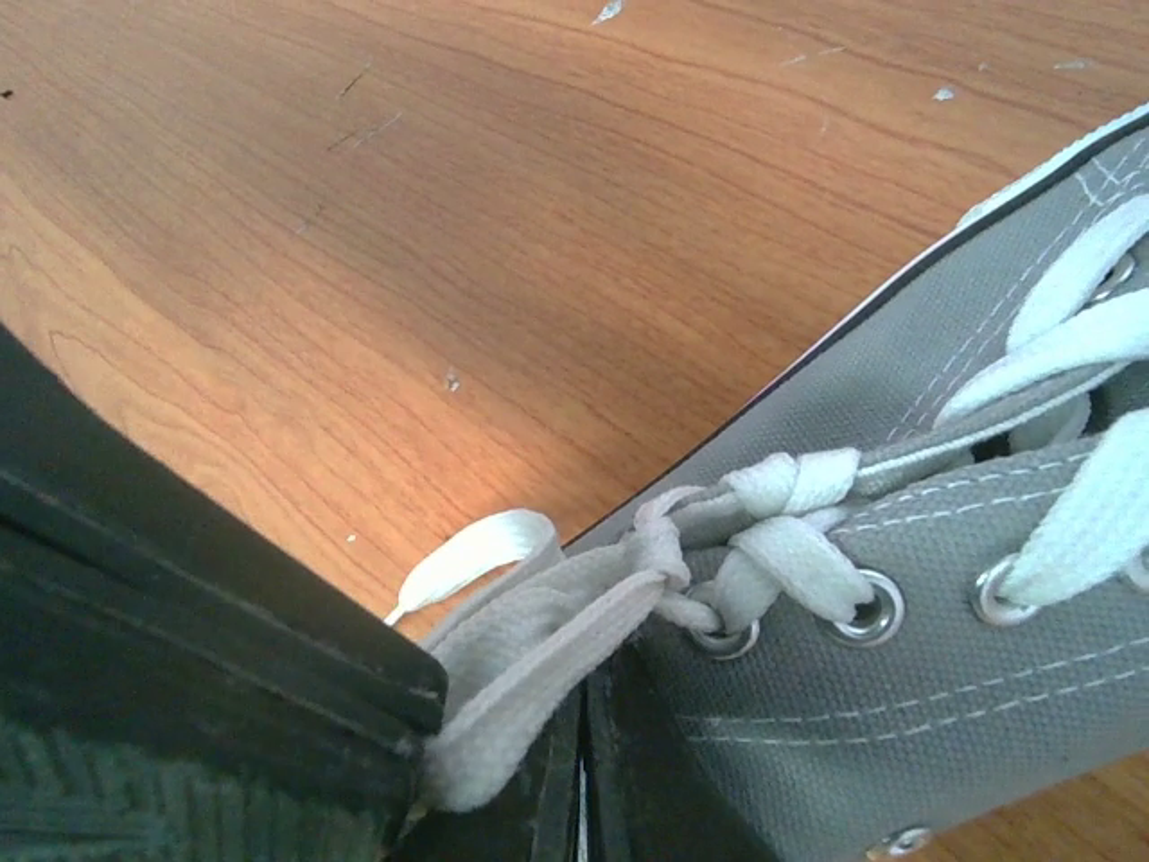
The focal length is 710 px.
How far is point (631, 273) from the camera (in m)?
0.177
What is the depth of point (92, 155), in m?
0.308
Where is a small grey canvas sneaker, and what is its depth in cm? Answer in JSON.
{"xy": [880, 602], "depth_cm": 7.9}
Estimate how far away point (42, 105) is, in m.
0.342
